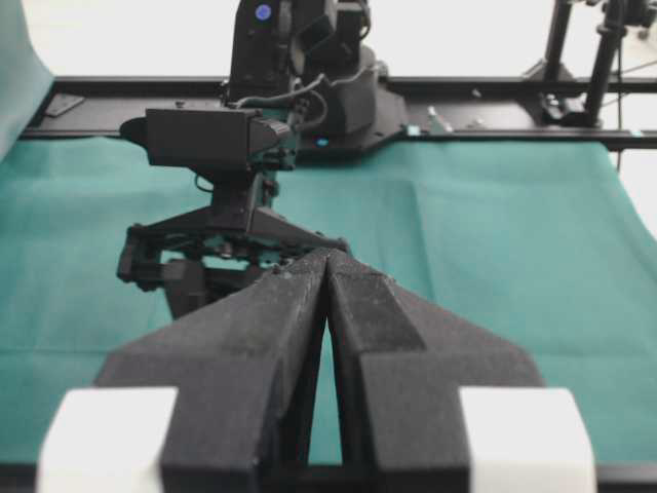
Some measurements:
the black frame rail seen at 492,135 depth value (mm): 699
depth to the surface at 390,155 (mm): 671
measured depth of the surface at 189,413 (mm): 52
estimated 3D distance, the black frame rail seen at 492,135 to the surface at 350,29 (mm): 191
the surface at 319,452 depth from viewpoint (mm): 416
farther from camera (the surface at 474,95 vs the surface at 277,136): surface at 474,95
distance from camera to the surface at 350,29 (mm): 637
